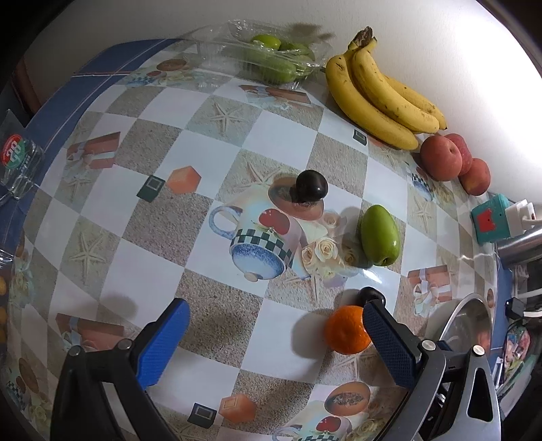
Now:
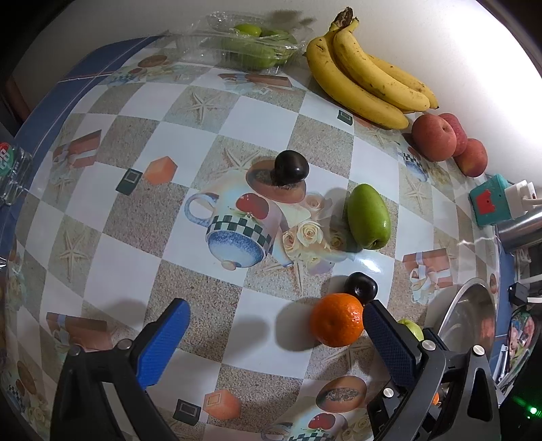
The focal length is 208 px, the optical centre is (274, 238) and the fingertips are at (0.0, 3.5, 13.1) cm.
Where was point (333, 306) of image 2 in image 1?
[348, 317]
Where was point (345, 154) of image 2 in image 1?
[360, 174]
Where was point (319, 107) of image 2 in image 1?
[337, 126]
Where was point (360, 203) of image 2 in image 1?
[373, 223]
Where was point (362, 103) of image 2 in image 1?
[377, 124]
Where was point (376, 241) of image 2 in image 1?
[386, 258]
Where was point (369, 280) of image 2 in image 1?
[378, 294]
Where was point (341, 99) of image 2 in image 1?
[357, 118]
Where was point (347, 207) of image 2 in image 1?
[360, 226]
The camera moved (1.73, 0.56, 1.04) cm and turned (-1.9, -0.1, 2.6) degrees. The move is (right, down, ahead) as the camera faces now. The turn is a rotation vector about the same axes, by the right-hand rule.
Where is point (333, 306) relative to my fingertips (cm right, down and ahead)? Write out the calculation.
Same point in image 1: (348, 317)
Lens distortion: too large to triangulate
Estimated depth ≈ 13.0 cm
Right of the camera ≈ 4.0 cm
Down from the camera ≈ 4.5 cm
From the fingertips = (right, down, depth) - fingertips = (4.0, 4.5, 13.0) - (0.0, 3.5, 13.1) = (4.0, 1.0, -0.1) cm
Between the fingers? maybe
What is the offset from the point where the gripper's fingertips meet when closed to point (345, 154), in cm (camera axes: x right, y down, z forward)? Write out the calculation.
Same point in image 1: (360, 174)
Lens distortion: too large to triangulate
Estimated depth ≈ 19.6 cm
Right of the camera ≈ 7.4 cm
Down from the camera ≈ -8.8 cm
From the fingertips = (right, down, depth) - fingertips = (7.4, -8.8, 19.6) - (0.0, 3.5, 13.1) = (7.4, -12.3, 6.5) cm
Between the fingers? no
